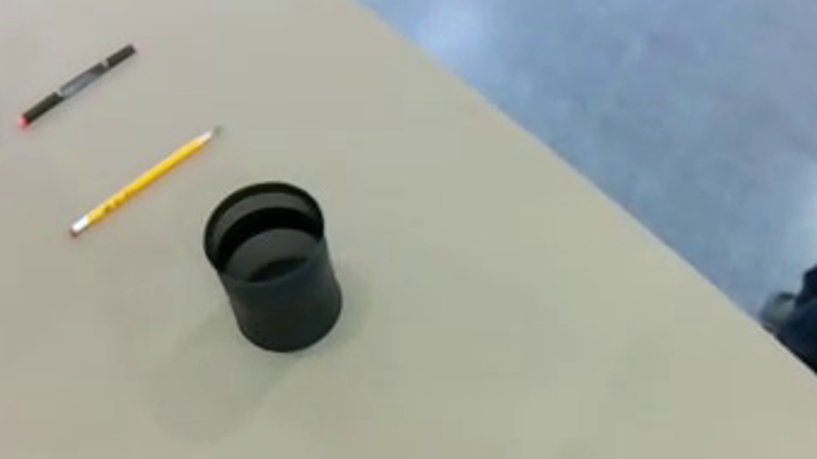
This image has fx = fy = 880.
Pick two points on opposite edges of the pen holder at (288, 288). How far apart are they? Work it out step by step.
Actual size ≈ 12.1 cm
Opposite edges: (253, 187), (291, 352)
Size in pixels = sqrt((291 - 253)^2 + (352 - 187)^2) = 169 px
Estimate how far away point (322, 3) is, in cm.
80.9
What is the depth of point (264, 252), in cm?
61.4
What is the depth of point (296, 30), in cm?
79.4
